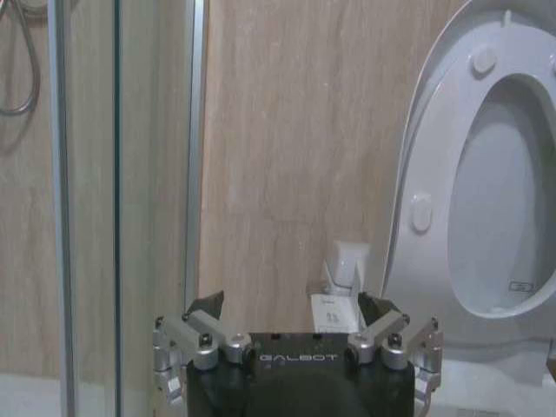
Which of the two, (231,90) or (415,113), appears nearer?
(415,113)

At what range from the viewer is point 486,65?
0.449 m

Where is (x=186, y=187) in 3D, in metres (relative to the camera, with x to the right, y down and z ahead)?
(-0.229, -0.039, 0.692)

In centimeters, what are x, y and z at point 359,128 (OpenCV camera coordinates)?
(20.1, -15.1, 70.9)

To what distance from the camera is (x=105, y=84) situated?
385 millimetres

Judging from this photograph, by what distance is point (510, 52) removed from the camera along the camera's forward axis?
1.482 ft

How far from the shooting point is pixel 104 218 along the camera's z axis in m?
0.434

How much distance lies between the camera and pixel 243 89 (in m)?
0.681

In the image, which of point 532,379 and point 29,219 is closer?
point 532,379

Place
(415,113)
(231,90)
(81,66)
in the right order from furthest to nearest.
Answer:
(231,90) > (415,113) > (81,66)

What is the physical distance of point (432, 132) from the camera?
413mm

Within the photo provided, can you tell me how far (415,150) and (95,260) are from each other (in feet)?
1.597

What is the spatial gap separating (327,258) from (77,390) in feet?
1.831

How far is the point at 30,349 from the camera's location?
86.8cm

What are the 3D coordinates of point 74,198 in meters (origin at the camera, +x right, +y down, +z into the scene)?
(-0.252, -0.008, 0.345)

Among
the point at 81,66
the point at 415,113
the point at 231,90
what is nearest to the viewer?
the point at 81,66

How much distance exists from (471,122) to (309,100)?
35.7cm

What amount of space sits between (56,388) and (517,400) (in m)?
1.150

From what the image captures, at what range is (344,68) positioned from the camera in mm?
690

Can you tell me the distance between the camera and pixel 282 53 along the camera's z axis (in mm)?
678

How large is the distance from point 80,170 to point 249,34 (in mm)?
459

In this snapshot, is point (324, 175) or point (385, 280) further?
point (324, 175)

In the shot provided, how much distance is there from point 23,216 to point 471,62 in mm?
1129
